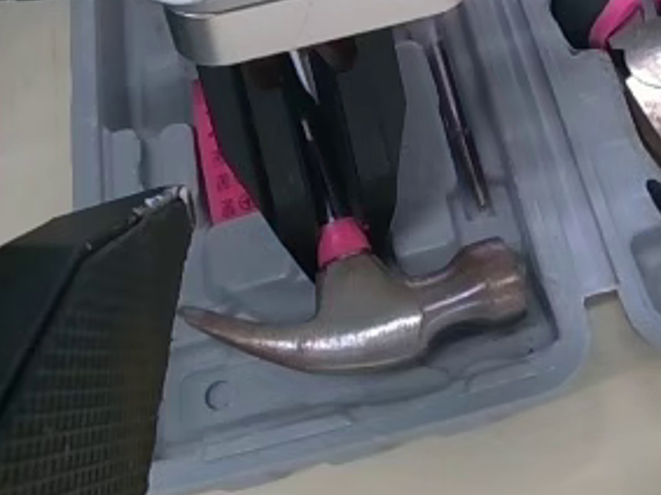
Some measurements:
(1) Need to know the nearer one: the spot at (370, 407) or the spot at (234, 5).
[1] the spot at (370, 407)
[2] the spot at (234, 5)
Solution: [2] the spot at (234, 5)
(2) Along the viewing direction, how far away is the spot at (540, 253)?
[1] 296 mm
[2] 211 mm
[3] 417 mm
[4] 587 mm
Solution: [2] 211 mm
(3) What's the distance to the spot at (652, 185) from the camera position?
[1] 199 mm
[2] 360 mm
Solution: [1] 199 mm
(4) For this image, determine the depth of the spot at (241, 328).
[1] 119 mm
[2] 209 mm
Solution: [2] 209 mm
